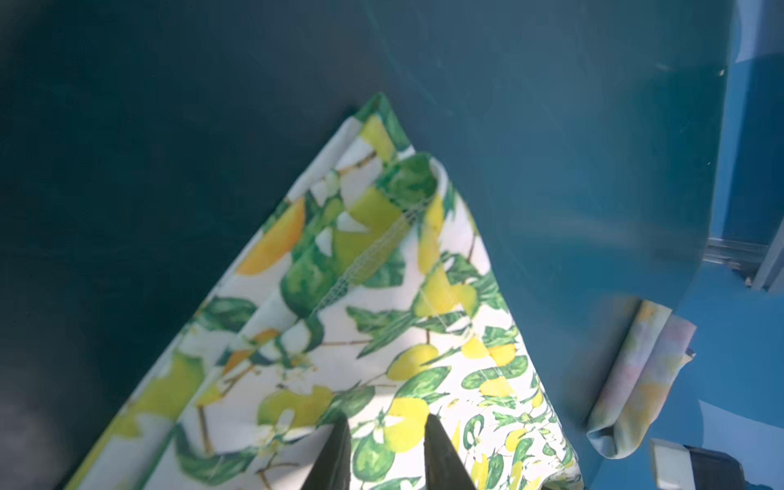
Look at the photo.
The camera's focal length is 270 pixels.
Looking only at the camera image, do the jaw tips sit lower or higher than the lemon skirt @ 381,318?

lower

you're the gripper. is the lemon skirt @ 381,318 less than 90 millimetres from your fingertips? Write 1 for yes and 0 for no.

1

